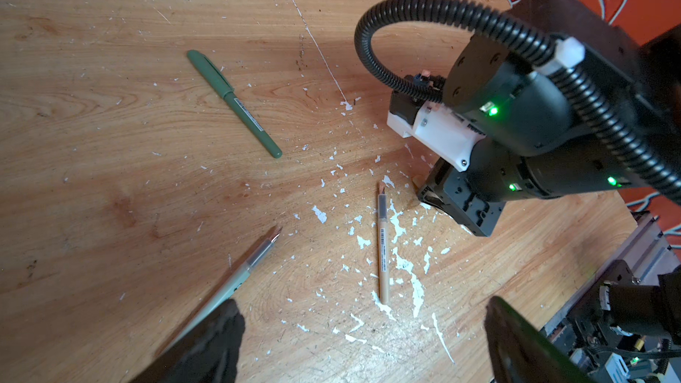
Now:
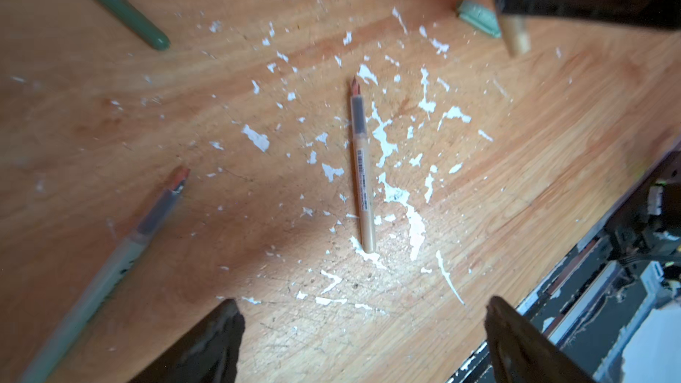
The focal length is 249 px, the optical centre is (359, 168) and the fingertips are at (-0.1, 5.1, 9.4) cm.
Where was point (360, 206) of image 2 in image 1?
[380, 269]
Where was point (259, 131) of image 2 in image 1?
[321, 210]
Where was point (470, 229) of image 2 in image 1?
[457, 299]
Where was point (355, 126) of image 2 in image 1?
[379, 213]
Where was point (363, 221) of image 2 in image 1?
[382, 280]
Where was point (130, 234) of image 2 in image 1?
[242, 265]
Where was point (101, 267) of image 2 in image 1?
[223, 285]
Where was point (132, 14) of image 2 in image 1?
[266, 138]
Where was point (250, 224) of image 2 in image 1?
[309, 271]
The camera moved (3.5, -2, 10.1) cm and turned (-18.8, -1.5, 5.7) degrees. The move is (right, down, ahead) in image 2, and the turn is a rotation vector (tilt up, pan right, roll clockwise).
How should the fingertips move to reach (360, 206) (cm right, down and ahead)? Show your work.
Match in image 1: (380, 269)
Lens distortion: small
With the camera's turn undone = (380, 269) rotated by (18.8, 1.5, -5.7) degrees = (390, 180)
Parallax in x = 390 − 360 = 30 px
Pixels from centre = 390 − 359 = 31 px
Depth = (focal length × move right − pixels from centre × move ahead) / parallax = (249 × 3.5 − 31 × 10.1) / 30 = (871.5 − 313.1) / 30 = 558.4 / 30 = 18.6 cm
Right of the camera ≈ 0.1 cm
Down from the camera ≈ 2.6 cm
Offset = (right, down, depth) − fingertips = (0.1, 2.6, 18.6) − (-0.1, 5.1, 9.4) = (0.2, -2.5, 9.2) cm
If I closed now, would that point be between the fingertips? no
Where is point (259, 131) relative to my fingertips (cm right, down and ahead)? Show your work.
Match in image 1: (321, 210)
Lens distortion: small
With the camera's turn undone = (321, 210) rotated by (18.8, 1.5, -5.7) degrees = (328, 131)
Parallax in x = 328 − 259 = 69 px
Pixels from centre = 328 − 359 = -31 px
Depth = (focal length × move right − pixels from centre × move ahead) / parallax = (249 × 3.5 − (-31) × 10.1) / 69 = (871.5 − (-313.1)) / 69 = 1184.6 / 69 = 17.2 cm
Right of the camera = (x − centre x) × depth / focal length = (259 − 359) × 17.2 / 249 = -6.9 cm
Down from the camera = (y − centre y) × depth / focal length = (131 − 168) × 17.2 / 249 = -2.6 cm
Offset = (right, down, depth) − fingertips = (-6.9, -2.6, 17.2) − (-0.1, 5.1, 9.4) = (-6.8, -7.7, 7.8) cm
If I closed now, would that point be between the fingertips? no
